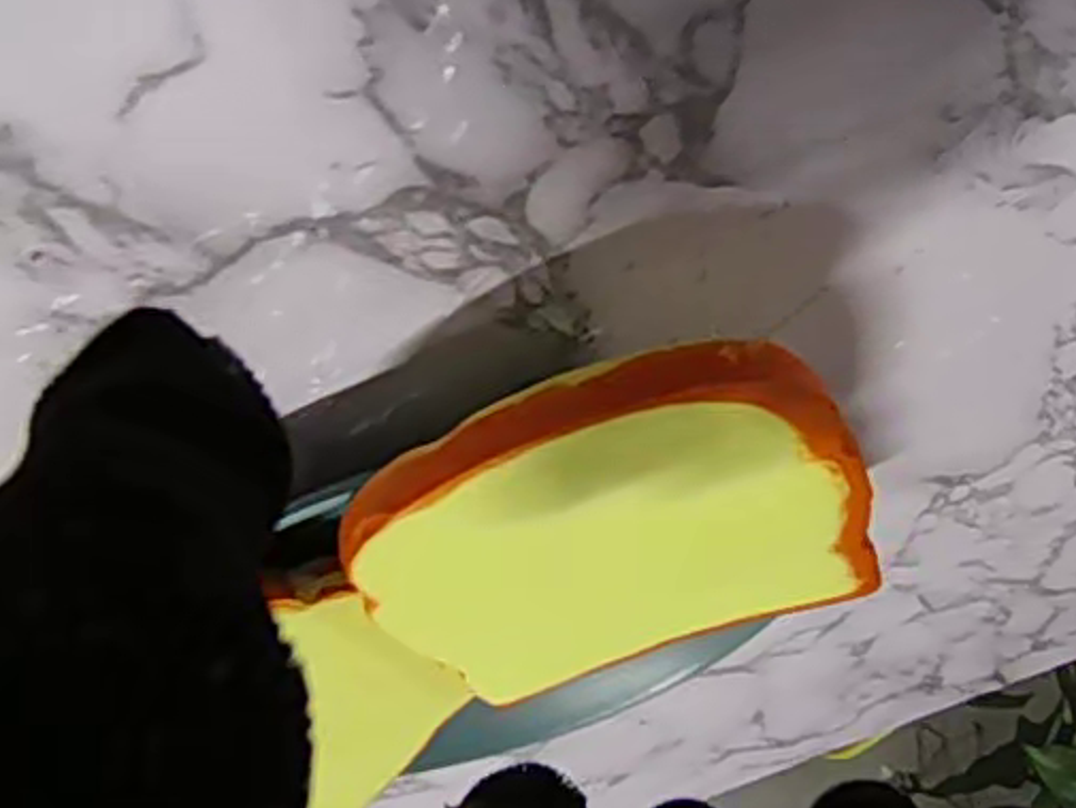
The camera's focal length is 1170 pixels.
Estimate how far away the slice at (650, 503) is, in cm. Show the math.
True span ~ 9.8 cm
Edges: (363, 593), (854, 441)
Apparent span = sqrt((854 - 363)**2 + (593 - 441)**2) = 514 px
Depth = focal length * true span / apparent span = 1170 * 9.8 / 514 = 22.3 cm
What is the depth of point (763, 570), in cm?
27.1
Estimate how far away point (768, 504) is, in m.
0.236
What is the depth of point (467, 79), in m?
0.171
